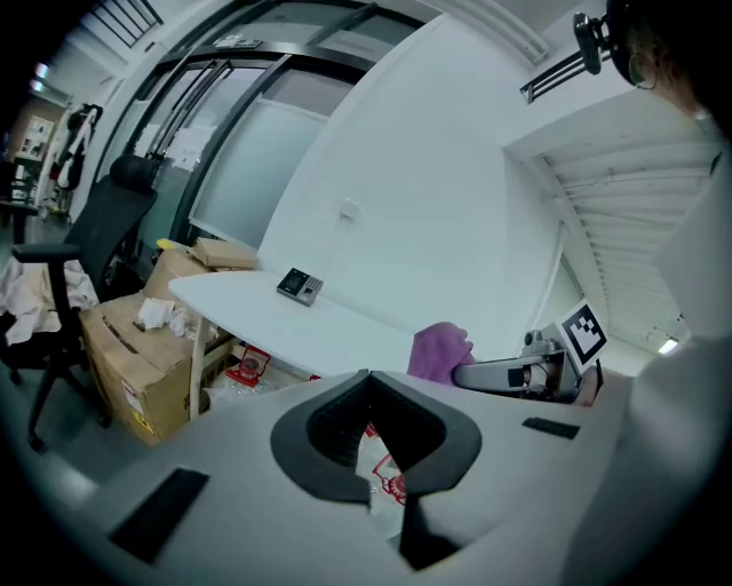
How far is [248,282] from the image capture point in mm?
619

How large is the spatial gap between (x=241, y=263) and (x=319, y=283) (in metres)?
0.400

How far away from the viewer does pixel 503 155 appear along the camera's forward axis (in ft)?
3.286

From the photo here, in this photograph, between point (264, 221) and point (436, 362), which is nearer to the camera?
point (436, 362)

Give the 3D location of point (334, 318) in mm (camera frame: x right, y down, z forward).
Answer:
(-136, 114, 710)

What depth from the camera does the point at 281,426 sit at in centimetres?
4.6

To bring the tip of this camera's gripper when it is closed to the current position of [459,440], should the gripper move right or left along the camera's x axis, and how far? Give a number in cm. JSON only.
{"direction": "right", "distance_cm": 2.2}

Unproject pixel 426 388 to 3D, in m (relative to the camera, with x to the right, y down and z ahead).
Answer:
(0.031, 0.052, 0.082)

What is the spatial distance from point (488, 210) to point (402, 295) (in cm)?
94.2

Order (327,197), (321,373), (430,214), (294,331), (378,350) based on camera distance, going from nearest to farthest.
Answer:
(321,373) → (294,331) → (378,350) → (327,197) → (430,214)

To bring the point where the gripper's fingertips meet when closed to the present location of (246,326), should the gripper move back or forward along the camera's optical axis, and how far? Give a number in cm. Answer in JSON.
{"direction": "forward", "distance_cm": 25.3}

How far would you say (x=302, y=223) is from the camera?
896mm

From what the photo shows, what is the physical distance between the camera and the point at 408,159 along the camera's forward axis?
91.6 centimetres

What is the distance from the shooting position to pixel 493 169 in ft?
3.316

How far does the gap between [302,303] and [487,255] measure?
1293mm

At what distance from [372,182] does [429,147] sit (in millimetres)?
504

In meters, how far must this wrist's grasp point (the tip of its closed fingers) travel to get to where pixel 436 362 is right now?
0.118

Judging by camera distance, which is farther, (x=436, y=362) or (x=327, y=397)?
(x=436, y=362)

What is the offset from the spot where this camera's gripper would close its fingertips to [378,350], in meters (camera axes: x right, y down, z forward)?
(0.031, 0.158, 0.484)

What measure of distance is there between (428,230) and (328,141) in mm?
816

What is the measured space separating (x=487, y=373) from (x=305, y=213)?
1.020 metres

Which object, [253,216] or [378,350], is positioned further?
[253,216]

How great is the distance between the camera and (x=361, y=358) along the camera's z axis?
0.488 m

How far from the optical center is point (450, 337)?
0.202m

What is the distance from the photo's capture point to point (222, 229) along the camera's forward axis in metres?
1.101

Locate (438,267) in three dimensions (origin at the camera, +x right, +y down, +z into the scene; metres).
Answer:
(0.468, -0.159, 1.073)

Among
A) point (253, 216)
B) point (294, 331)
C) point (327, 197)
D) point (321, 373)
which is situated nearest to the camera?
point (321, 373)
